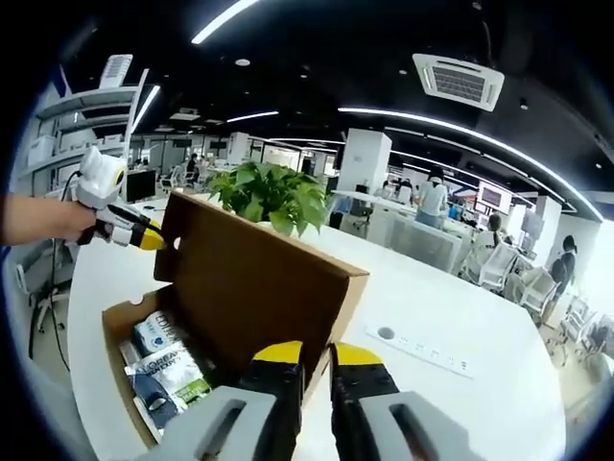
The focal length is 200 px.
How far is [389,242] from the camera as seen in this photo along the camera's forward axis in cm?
108.4

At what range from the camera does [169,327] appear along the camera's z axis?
231 millimetres

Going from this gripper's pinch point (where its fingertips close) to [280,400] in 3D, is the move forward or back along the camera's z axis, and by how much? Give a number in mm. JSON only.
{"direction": "back", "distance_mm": 74}

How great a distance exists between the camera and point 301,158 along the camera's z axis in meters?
5.686

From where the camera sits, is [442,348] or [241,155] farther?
[241,155]

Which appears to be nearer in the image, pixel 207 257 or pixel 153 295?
pixel 207 257

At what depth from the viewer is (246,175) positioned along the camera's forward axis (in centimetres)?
47.0

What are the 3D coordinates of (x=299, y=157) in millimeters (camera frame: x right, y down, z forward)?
(-478, -2687, 5671)

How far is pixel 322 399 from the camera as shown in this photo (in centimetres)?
24.3

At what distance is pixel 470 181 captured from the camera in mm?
4562

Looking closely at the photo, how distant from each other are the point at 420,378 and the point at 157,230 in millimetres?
525

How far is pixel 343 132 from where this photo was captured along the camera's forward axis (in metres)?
5.286

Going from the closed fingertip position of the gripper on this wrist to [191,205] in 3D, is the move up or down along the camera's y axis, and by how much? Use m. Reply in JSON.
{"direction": "up", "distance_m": 0.118}

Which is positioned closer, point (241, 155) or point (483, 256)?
point (483, 256)

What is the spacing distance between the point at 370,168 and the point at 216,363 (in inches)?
224.11

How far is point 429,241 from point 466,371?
0.740 meters

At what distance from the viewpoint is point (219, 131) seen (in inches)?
215.90

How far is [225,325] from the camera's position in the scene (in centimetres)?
20.1

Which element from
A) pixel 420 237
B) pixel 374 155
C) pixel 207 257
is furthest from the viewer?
pixel 374 155

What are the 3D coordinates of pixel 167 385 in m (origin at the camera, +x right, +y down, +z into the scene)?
(-0.170, 0.159, 0.143)

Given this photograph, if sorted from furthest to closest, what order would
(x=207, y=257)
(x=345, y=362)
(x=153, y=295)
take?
(x=153, y=295)
(x=207, y=257)
(x=345, y=362)

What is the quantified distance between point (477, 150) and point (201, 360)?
616.2 cm

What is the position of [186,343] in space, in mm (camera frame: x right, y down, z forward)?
(-178, 133, 214)

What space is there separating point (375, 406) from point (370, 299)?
1.660 feet

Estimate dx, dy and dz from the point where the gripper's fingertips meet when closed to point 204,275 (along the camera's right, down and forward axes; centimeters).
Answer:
(-15.2, -1.9, 10.1)

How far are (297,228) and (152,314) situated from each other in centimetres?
47.6

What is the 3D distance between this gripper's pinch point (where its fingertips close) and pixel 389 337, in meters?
0.337
